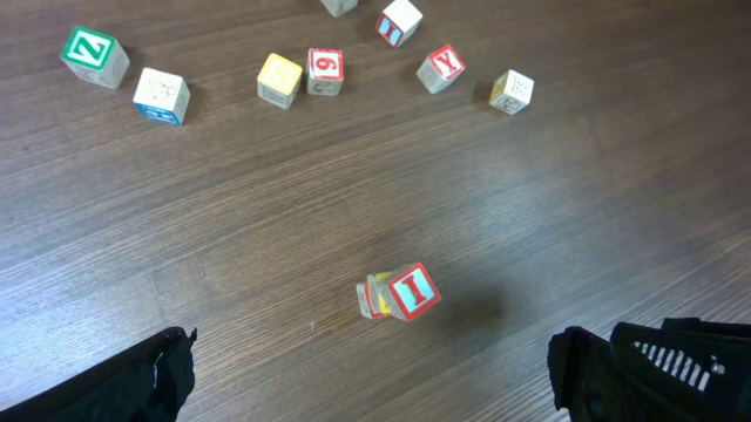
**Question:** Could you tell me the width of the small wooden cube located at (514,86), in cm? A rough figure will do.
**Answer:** Somewhere near 4 centimetres.

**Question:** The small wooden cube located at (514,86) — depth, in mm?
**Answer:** Looks like 389 millimetres.

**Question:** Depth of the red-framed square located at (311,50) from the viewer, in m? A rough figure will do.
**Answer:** Depth: 0.34 metres.

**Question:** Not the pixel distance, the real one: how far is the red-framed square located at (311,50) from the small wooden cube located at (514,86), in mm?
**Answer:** My estimate is 206 millimetres.

